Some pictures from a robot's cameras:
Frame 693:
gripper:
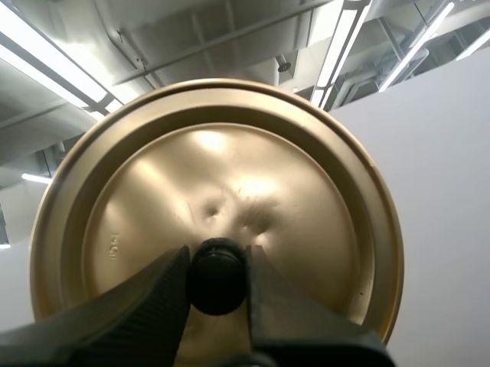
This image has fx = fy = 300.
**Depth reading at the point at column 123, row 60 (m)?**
2.04 metres

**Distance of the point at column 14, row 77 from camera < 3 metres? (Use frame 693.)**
Yes

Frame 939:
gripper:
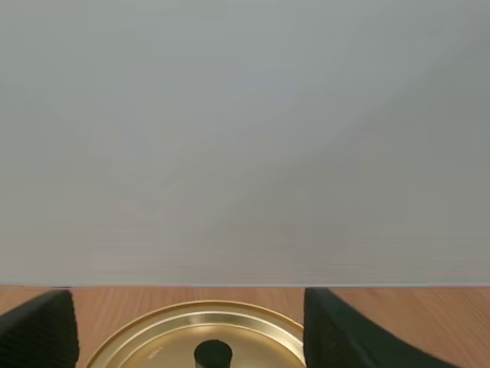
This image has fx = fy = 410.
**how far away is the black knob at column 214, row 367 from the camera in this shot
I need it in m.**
0.22 metres

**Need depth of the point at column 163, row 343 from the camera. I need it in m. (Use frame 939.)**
0.28 metres

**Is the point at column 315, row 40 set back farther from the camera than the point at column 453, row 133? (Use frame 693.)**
Yes

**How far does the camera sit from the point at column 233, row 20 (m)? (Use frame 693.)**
1.97 metres

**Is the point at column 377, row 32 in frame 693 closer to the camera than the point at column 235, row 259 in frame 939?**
No

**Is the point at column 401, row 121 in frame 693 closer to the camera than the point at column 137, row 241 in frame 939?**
No

